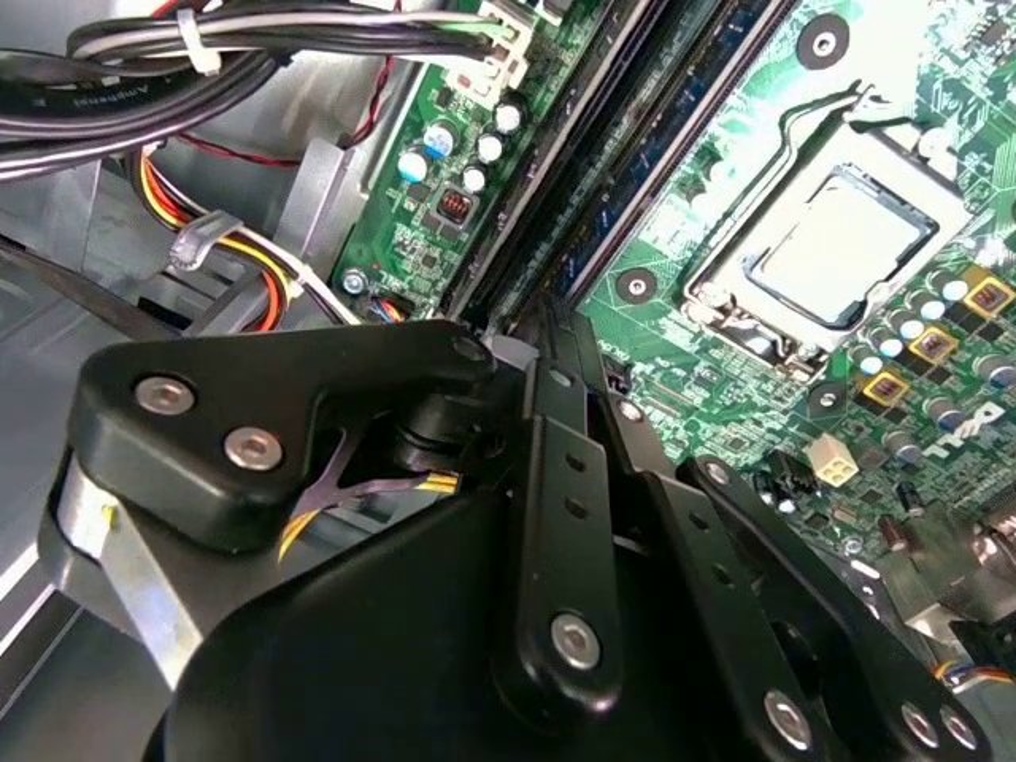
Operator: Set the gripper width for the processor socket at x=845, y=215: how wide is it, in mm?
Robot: 51mm
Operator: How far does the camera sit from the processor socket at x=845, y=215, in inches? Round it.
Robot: 6in
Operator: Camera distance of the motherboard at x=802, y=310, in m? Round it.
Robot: 0.18m
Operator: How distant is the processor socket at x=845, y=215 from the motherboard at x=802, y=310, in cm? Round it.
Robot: 3cm
